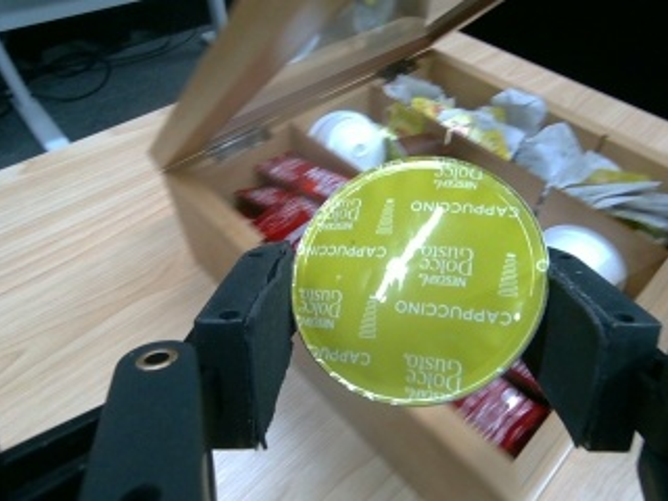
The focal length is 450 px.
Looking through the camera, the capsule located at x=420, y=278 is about eighty-one millimetres away.
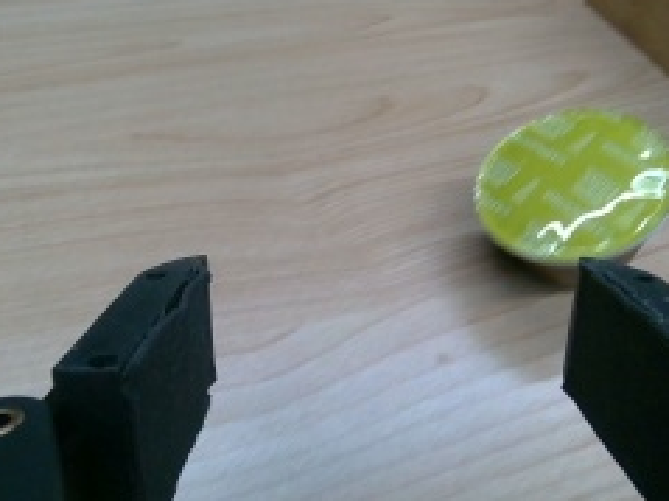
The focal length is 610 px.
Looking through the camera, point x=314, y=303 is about one hundred eighty millimetres away.
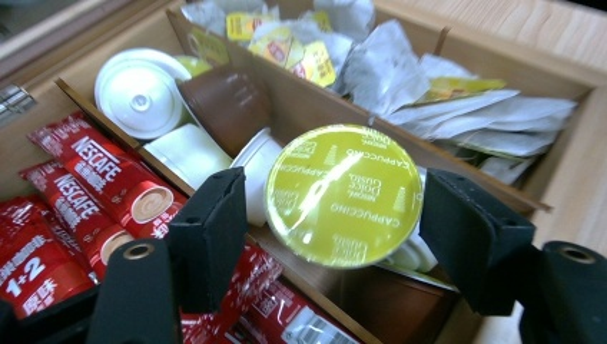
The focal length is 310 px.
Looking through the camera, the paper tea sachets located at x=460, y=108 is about one hundred twenty-eight millimetres away.
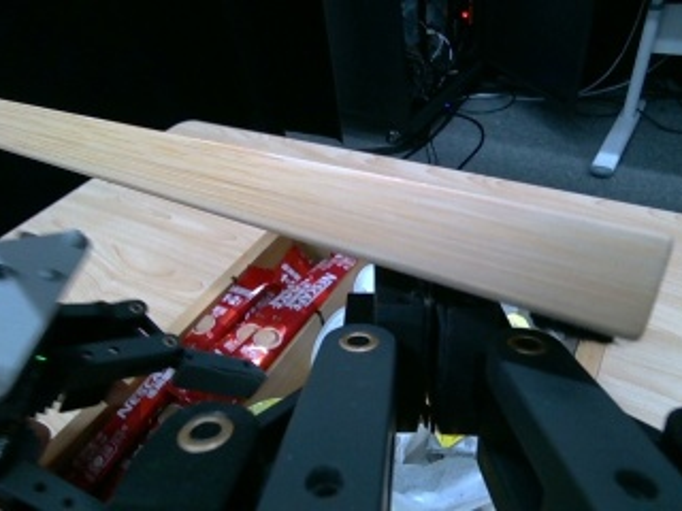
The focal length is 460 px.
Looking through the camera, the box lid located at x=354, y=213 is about seventy-four millimetres away.
